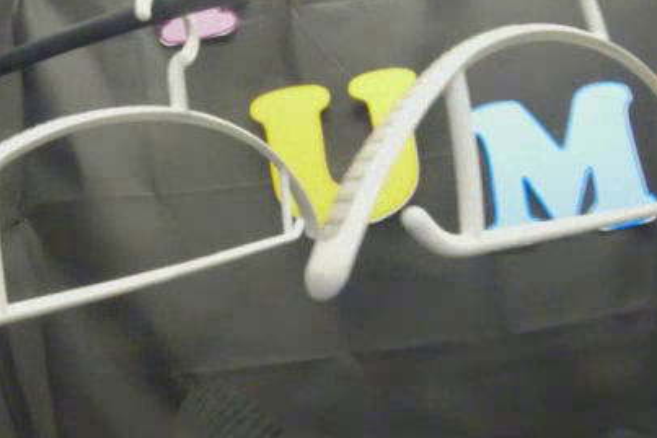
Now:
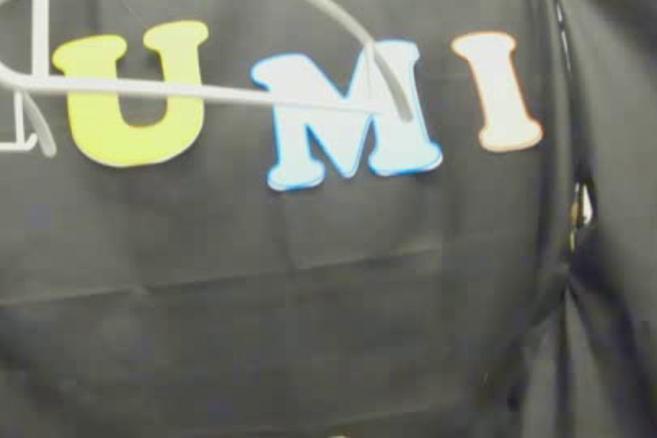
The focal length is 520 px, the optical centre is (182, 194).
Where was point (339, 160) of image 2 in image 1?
[559, 216]
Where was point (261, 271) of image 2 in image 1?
[481, 337]
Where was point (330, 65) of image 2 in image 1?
[544, 113]
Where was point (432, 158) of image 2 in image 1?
[651, 210]
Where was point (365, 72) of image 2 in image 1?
[580, 118]
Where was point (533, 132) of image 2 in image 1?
out of view
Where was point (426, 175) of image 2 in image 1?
[644, 228]
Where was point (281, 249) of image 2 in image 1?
[494, 313]
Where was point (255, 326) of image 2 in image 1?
[469, 395]
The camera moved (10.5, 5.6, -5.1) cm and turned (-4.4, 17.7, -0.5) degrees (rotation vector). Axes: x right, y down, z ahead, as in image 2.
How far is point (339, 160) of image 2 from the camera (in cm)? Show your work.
In image 1: (559, 216)
Lens distortion: too large to triangulate
Depth ≈ 96.3 cm
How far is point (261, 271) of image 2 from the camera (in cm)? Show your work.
In image 1: (481, 337)
Lens distortion: too large to triangulate
Depth ≈ 95.2 cm
